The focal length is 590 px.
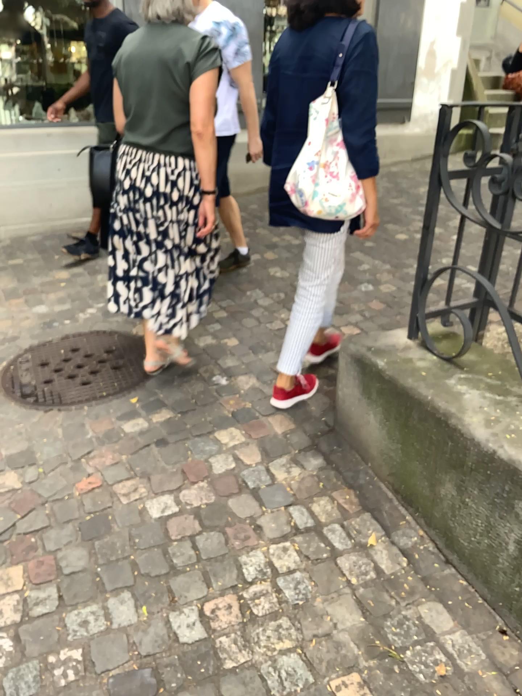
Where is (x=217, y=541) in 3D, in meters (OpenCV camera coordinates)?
(-0.13, 0.62, 1.82)

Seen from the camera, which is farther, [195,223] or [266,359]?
[266,359]

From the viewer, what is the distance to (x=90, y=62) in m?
3.76

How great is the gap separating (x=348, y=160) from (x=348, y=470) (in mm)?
1074

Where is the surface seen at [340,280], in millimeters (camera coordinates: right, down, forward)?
(499, -377, 3658)

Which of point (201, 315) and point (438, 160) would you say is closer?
point (438, 160)

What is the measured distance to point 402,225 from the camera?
452 cm

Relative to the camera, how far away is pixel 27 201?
4.40 metres

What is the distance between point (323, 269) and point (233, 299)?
127 centimetres

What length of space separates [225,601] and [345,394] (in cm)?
87

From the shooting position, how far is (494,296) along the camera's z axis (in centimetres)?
214

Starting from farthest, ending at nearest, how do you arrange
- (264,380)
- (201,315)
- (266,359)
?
(201,315) → (266,359) → (264,380)

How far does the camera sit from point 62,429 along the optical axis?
90.7 inches

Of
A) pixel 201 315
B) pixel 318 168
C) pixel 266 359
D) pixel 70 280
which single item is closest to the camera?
pixel 318 168

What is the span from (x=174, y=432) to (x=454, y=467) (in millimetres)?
1075

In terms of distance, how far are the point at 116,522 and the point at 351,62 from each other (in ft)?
5.34

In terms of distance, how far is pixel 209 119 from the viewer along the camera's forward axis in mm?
2422

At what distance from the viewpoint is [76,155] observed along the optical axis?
14.9ft

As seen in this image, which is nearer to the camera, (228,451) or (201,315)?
(228,451)

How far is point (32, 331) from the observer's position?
10.1 feet

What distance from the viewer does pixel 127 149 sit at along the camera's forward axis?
87.8 inches

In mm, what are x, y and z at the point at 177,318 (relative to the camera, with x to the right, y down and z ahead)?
(-354, -95, 2492)

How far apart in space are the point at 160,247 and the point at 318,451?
1.01 metres
